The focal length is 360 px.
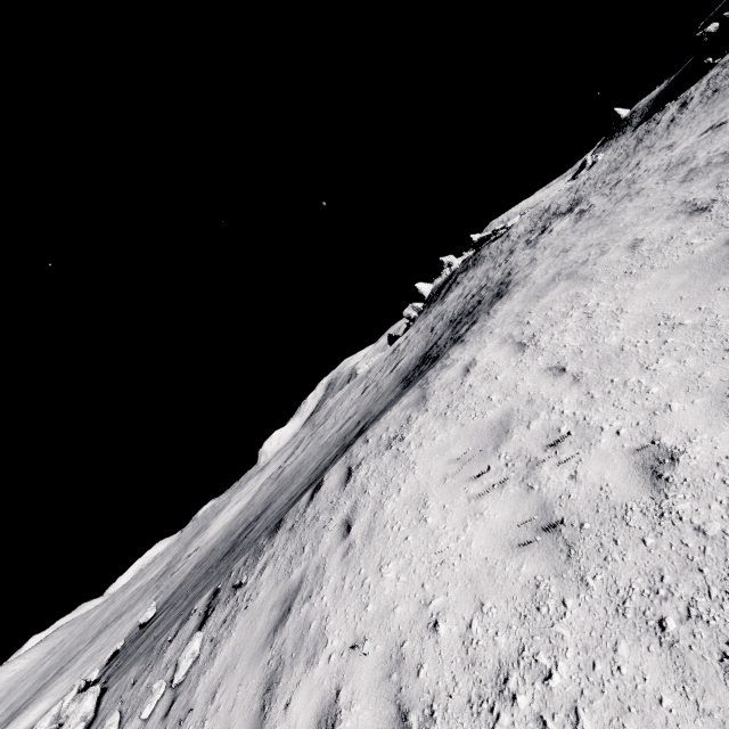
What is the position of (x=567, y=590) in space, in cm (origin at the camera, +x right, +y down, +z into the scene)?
(173, 193, 311)

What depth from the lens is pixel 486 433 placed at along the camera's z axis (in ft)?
18.0

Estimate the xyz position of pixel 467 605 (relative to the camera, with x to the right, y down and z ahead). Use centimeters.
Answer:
(100, 234, 354)

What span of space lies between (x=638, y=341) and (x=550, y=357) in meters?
1.28

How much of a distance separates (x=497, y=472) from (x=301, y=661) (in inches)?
132

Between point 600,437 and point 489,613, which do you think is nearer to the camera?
point 489,613

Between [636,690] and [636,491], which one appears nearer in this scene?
[636,690]

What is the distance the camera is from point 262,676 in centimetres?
478

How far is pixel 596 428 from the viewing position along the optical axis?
4.27 m

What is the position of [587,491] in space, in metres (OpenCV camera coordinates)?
(2.27, 1.29, 3.71)

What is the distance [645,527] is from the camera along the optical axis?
3.07m

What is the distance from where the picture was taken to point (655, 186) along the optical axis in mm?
10453

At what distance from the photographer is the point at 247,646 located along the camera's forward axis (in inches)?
217

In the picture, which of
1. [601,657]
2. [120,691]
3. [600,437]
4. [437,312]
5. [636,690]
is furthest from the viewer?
[437,312]

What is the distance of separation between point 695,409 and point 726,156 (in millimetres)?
8747

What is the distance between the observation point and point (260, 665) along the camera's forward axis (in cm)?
496

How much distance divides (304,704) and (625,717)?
3.20 m

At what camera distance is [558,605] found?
3066 mm

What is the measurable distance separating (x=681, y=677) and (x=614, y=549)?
0.93 metres

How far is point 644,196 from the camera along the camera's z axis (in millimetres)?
10328

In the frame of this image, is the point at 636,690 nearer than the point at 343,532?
Yes

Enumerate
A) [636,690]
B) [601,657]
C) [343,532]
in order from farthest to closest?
[343,532]
[601,657]
[636,690]

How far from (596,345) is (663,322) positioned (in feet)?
2.79
